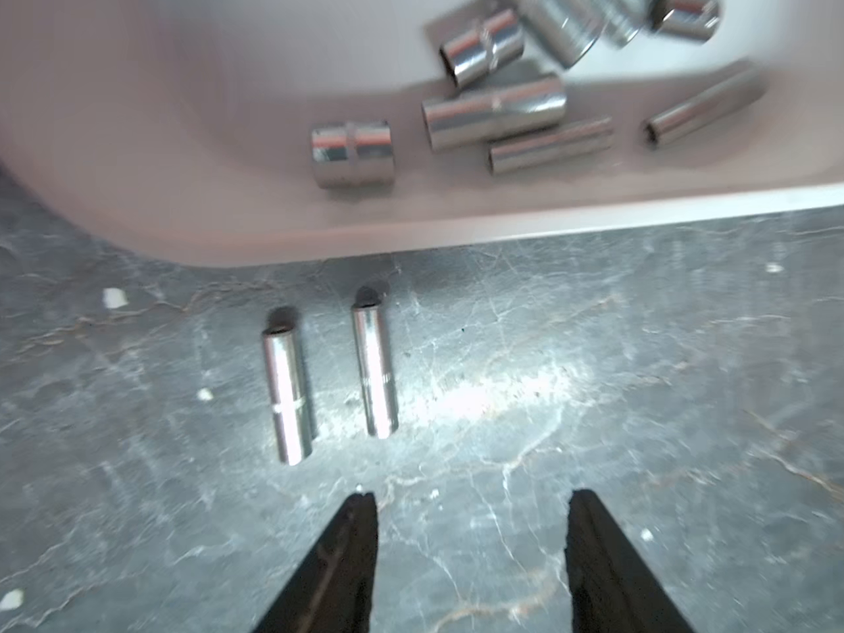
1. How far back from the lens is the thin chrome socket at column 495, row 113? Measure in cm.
14.7 centimeters
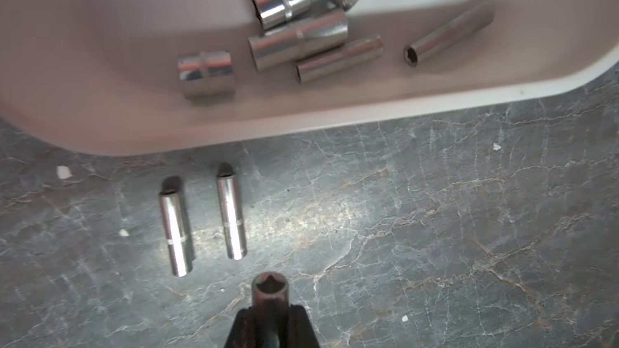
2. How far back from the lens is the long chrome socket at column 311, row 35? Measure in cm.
13.2 centimeters
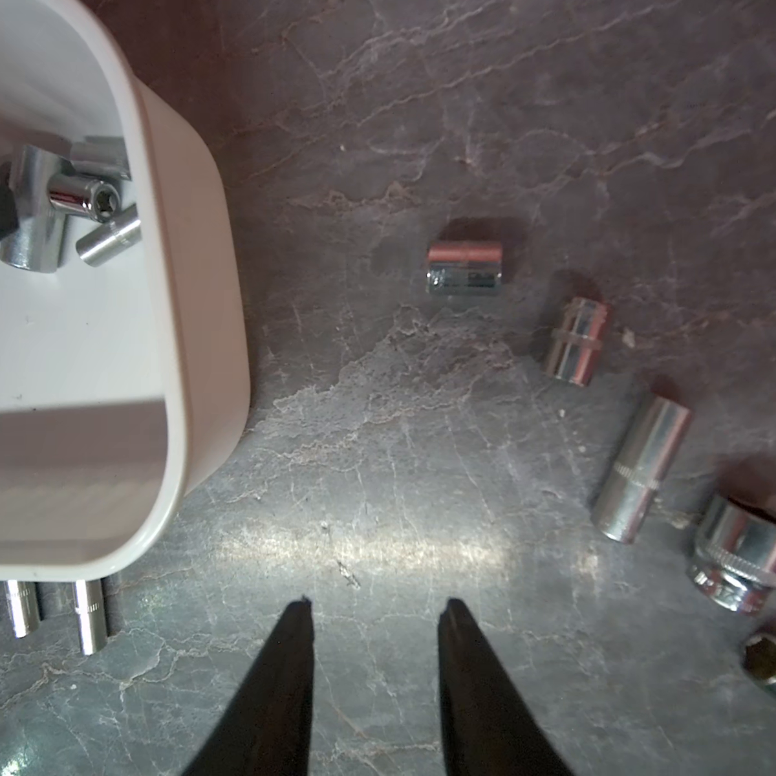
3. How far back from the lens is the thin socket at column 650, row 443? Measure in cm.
14.3 centimeters
